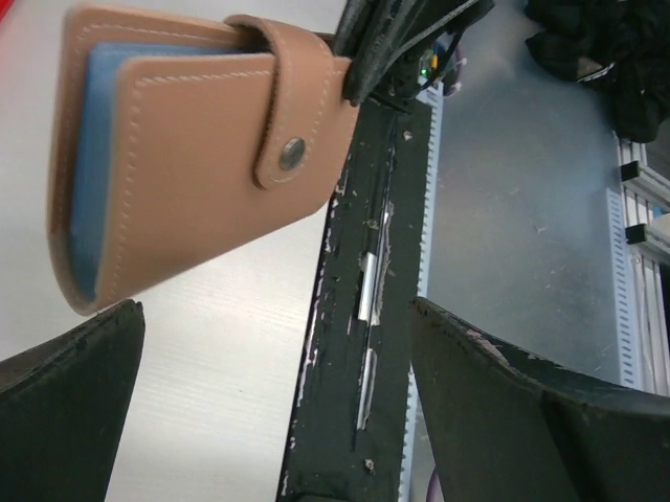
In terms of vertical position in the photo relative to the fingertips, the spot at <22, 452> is further down.
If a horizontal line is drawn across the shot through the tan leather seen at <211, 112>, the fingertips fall below it.
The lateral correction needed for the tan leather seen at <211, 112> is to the left.
